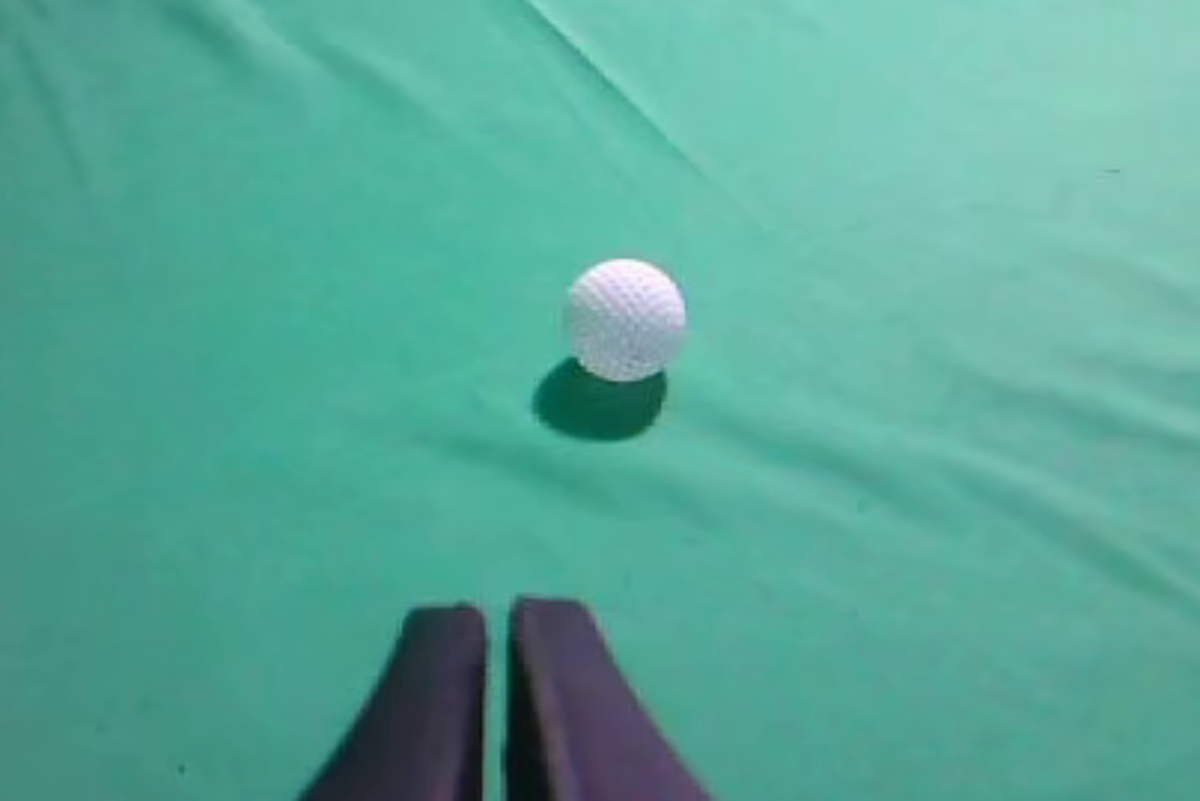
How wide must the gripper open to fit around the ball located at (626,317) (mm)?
roughly 38 mm
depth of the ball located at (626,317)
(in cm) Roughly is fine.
roughly 46 cm
